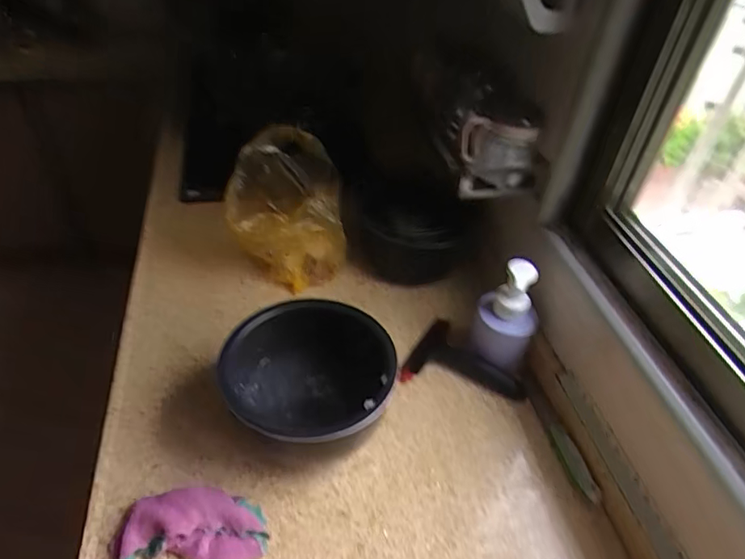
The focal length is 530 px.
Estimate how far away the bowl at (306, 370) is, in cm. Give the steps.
Endpoints: (217, 370), (396, 370)
True size ~ 22.1 cm
Size in the image = 396 - 217 = 179 px
Distance from the camera = focal length * true size / size in the image = 530 * 22.1 / 179 = 65.4 cm
